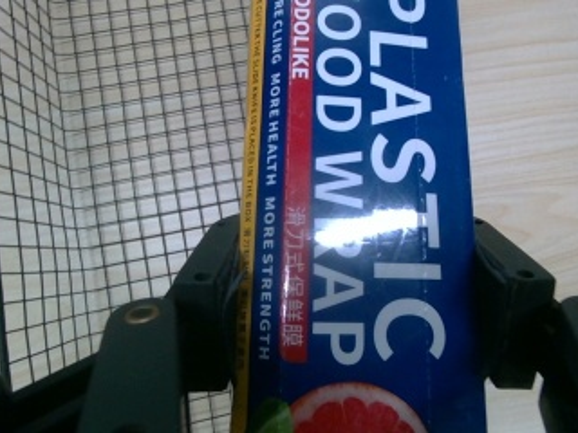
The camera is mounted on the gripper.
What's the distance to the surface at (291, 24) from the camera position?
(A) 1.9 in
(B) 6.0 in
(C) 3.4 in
(C) 3.4 in
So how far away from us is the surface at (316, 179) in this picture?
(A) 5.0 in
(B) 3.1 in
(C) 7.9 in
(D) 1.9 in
(B) 3.1 in
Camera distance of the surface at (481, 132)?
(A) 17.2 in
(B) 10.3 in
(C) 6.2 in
(B) 10.3 in
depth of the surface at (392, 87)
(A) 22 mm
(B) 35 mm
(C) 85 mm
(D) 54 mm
(C) 85 mm
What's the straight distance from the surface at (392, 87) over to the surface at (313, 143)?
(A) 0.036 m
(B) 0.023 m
(B) 0.023 m
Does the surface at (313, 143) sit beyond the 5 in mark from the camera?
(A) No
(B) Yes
(A) No
